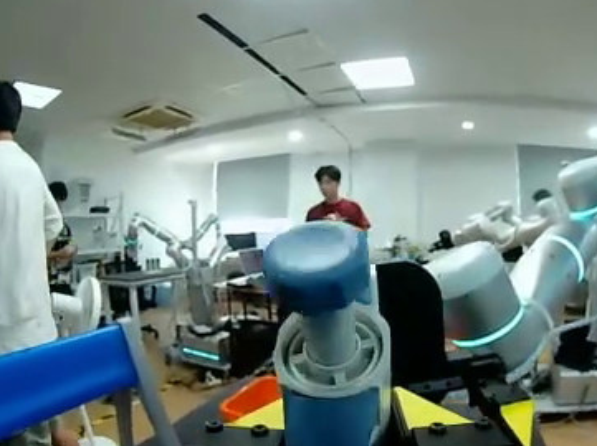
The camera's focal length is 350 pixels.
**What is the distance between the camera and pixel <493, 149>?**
The camera is 4.61 metres from pixel <493, 149>.

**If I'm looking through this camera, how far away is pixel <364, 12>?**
Roughly 2.09 metres from the viewpoint.

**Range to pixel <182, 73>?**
It's 2.97 metres away.

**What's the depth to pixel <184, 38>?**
Roughly 2.35 metres.

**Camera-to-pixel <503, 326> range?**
Estimated at 0.34 metres.

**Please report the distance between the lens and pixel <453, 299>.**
Roughly 0.35 metres from the viewpoint.

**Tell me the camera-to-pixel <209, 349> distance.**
I'd say 2.63 metres.

